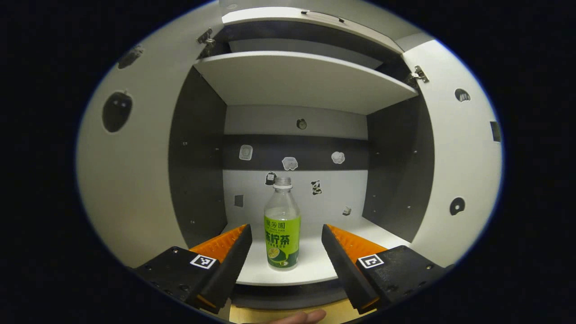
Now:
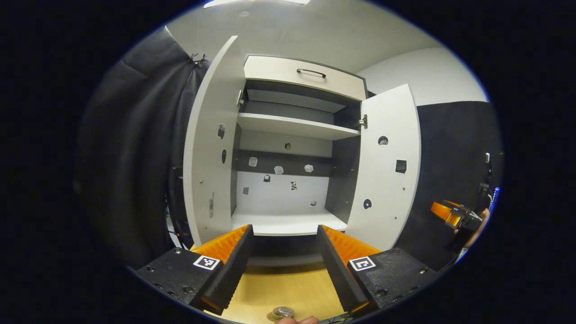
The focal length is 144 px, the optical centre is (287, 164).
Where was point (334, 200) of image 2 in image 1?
[381, 205]
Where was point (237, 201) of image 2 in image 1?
[228, 218]
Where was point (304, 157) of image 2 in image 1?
[329, 140]
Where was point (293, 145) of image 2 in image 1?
[309, 121]
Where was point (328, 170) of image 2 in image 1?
[366, 159]
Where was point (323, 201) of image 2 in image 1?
[361, 207]
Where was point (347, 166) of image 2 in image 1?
[400, 149]
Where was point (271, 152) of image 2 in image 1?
[274, 135]
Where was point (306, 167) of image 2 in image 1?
[333, 156]
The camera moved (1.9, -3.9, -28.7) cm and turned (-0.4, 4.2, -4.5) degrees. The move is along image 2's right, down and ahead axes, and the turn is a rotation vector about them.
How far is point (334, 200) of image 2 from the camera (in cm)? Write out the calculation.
Match in image 1: (381, 205)
Lens distortion: too large to triangulate
Depth by eye ≈ 67.8 cm
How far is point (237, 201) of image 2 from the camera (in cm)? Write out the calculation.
Match in image 1: (228, 218)
Lens distortion: too large to triangulate
Depth by eye ≈ 68.3 cm
